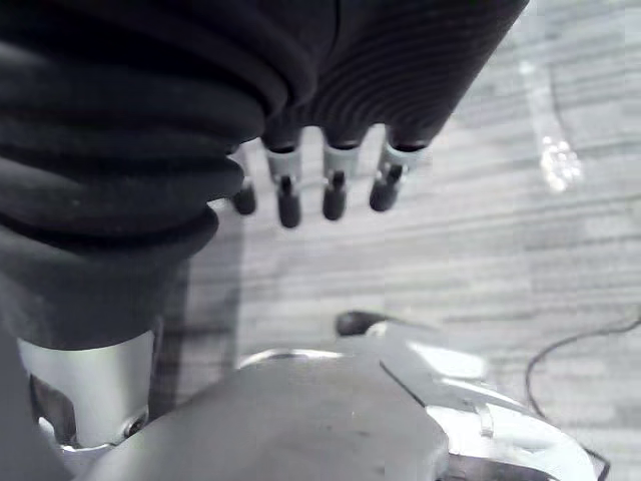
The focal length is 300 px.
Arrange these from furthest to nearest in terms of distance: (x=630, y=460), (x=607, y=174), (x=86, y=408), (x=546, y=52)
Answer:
(x=546, y=52)
(x=607, y=174)
(x=630, y=460)
(x=86, y=408)

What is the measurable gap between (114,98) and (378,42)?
0.055m

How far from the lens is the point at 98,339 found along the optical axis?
6.3 cm

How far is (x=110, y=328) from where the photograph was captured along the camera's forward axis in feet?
0.207

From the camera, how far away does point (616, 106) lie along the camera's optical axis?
0.496 metres

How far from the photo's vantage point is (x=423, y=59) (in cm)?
7.2

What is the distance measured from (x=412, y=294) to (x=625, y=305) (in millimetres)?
296

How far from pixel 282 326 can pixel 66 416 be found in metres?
0.508

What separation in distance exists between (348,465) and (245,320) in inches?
23.65

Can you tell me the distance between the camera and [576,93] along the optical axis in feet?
1.715

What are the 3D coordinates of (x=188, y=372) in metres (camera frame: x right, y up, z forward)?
(-0.261, -0.254, 0.639)

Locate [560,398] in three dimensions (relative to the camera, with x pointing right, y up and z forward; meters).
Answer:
(0.356, -0.211, 0.435)

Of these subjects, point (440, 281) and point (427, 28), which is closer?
point (427, 28)

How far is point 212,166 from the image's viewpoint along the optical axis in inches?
2.40

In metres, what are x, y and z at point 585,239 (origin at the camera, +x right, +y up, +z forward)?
(0.423, 0.018, 0.471)

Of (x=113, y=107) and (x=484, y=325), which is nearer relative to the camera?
(x=113, y=107)

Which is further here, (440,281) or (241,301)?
(241,301)

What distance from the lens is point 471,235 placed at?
1.733 feet

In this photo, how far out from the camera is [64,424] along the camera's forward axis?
0.100 metres

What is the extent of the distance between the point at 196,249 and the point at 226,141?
24mm

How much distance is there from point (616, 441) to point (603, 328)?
0.498ft

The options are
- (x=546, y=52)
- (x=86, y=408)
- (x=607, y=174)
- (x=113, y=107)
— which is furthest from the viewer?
(x=546, y=52)

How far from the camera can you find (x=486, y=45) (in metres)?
0.069
